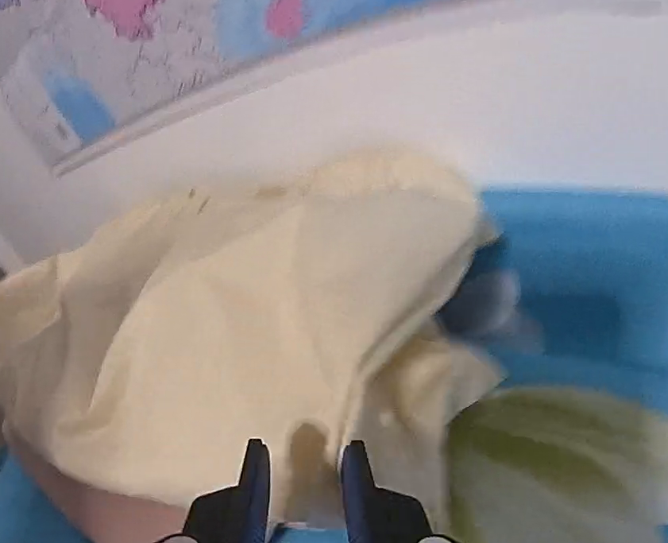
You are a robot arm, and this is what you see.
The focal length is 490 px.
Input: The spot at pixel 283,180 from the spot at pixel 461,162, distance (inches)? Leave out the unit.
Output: 6.4
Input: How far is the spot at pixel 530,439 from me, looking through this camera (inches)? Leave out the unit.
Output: 6.8
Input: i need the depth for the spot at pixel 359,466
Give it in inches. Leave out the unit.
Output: 4.0
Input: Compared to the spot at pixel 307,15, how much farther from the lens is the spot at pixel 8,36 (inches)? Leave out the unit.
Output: 5.9
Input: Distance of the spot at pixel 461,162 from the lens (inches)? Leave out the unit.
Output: 12.1
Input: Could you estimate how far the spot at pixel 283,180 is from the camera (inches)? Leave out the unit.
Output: 16.2
